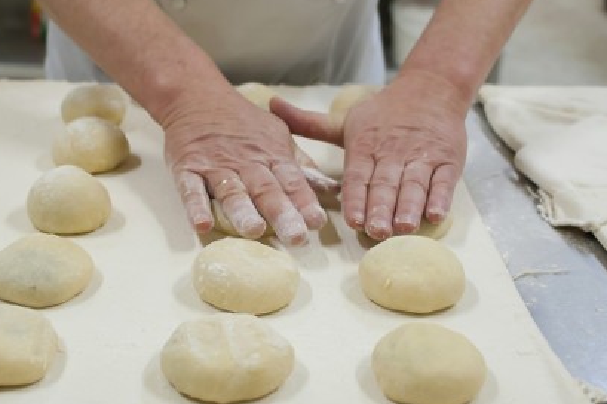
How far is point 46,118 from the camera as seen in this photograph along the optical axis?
1.39m

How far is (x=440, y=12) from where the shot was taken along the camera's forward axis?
1.34 metres

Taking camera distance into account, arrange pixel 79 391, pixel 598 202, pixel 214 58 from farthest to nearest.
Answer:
pixel 214 58 > pixel 598 202 > pixel 79 391

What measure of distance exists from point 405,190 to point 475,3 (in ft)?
1.18

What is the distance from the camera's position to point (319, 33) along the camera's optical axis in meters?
1.57

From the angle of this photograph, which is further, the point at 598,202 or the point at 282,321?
the point at 598,202

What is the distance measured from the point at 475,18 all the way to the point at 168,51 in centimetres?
43

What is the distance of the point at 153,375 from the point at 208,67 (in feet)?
1.59

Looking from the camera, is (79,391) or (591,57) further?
(591,57)

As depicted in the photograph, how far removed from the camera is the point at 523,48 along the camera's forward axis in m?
4.56

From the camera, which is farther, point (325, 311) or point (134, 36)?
point (134, 36)

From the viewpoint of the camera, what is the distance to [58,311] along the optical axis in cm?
95

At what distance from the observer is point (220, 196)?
108 centimetres

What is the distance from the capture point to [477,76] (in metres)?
1.29

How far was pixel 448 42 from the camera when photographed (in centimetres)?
129

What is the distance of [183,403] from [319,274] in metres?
0.27

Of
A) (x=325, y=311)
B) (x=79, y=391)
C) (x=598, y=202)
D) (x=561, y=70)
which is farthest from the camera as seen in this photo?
(x=561, y=70)

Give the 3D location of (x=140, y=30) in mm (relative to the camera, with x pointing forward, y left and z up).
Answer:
(1219, 214, 225)

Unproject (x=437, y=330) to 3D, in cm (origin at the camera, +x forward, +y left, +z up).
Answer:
(89, -12, -12)

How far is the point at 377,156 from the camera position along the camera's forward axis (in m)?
1.16

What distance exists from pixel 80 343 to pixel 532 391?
0.42 metres

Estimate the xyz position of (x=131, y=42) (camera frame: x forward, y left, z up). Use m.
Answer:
(1.22, 0.23, 0.21)

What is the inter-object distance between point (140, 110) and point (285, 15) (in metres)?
0.29
